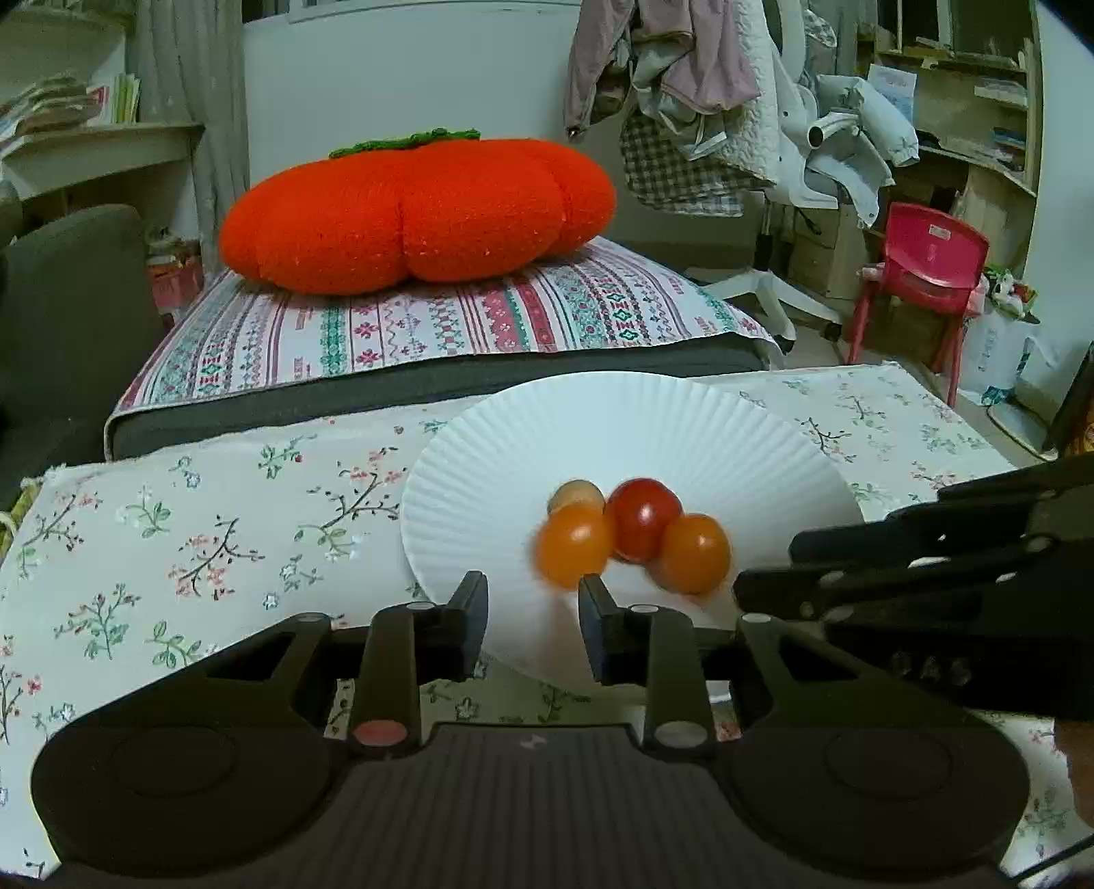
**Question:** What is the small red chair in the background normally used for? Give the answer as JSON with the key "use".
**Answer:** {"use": "sitting on"}

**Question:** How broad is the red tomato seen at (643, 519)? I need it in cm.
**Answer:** 3.0 cm

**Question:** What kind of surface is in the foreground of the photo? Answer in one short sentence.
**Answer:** It is a surface covered with a white cloth with a floral print.

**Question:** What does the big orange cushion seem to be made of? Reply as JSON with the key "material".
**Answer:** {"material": "knitted or crocheted yarn"}

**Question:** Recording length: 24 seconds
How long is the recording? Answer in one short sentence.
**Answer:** The recording is 24 seconds long.

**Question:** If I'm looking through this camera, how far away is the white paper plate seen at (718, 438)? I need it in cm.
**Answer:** 27.7 cm

